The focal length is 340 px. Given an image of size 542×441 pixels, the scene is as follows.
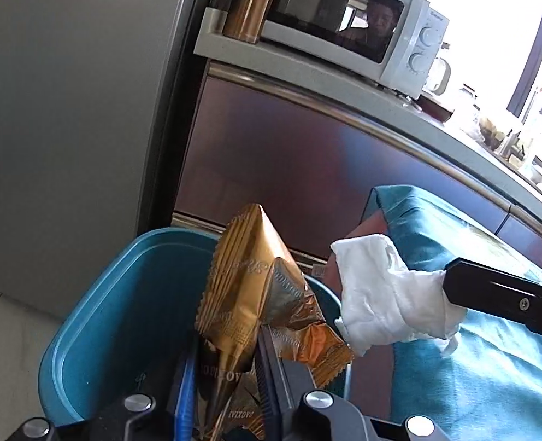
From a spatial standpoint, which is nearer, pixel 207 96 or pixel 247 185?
pixel 207 96

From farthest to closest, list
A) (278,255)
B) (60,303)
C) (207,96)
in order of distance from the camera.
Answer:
(60,303) → (207,96) → (278,255)

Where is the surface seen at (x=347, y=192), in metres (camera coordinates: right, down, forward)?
(0.153, -0.056, 0.660)

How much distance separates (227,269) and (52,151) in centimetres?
57.7

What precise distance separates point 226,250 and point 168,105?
500mm

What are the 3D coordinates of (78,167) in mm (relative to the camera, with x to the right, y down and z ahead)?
(-345, -105, 537)

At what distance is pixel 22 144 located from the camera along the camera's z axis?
506 mm

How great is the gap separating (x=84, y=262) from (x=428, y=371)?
2.308 ft

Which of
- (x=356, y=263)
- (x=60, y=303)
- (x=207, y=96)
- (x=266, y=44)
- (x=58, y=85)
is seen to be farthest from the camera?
(x=60, y=303)

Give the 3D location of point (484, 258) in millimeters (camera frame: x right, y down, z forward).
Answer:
(272, 40, 362)

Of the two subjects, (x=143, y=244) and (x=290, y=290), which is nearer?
(x=290, y=290)

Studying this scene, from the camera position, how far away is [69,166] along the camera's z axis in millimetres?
536

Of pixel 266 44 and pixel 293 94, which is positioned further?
pixel 266 44

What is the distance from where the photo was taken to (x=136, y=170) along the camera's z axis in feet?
1.786

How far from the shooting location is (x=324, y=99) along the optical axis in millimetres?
567

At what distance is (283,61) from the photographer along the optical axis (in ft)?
1.733

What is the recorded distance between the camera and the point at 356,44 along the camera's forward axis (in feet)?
2.205

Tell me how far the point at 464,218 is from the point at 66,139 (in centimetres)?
65.5

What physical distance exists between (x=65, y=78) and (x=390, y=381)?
0.601 m

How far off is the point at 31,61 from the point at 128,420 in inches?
23.97

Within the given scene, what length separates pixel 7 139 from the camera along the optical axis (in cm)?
49.8

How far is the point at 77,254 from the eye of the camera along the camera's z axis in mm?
653

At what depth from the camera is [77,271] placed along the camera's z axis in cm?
67.9
